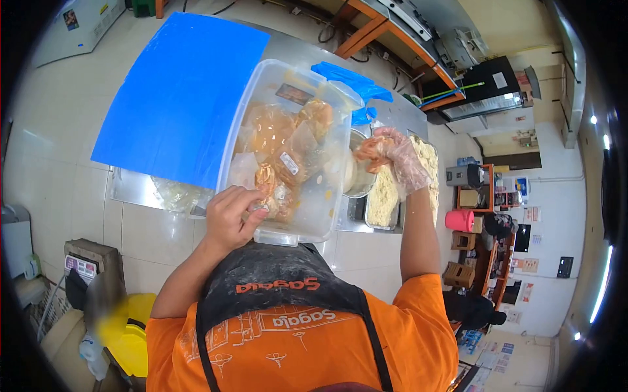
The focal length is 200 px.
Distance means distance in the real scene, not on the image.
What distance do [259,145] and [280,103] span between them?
5.76 inches

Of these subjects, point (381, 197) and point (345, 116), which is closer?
point (345, 116)

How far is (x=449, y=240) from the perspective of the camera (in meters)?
2.570

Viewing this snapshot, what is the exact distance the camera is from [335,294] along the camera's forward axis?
0.845 feet

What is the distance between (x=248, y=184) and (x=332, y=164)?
0.223m

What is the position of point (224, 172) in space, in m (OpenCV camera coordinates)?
(-0.163, -0.043, 0.364)

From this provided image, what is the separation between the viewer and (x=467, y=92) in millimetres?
1526

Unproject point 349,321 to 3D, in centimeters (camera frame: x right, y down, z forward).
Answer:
(4.9, 15.6, 21.1)

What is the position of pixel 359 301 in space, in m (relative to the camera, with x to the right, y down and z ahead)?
(0.070, 0.149, 0.248)

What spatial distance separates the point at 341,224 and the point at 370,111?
52.1cm

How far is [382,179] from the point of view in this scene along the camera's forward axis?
84.3 cm

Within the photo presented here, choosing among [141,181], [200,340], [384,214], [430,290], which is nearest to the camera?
[200,340]

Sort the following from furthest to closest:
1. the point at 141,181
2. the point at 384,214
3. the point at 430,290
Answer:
1. the point at 384,214
2. the point at 141,181
3. the point at 430,290

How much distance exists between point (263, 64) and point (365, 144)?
0.302 meters

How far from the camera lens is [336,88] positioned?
472 millimetres

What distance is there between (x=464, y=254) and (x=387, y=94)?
3524 mm

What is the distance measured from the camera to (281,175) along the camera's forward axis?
0.609 metres

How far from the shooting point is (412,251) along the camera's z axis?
38.9 centimetres

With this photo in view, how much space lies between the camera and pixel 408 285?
1.173 ft

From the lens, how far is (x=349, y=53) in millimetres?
1537

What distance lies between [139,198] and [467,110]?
10.595 feet

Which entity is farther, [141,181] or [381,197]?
[381,197]

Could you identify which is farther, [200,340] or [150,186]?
[150,186]
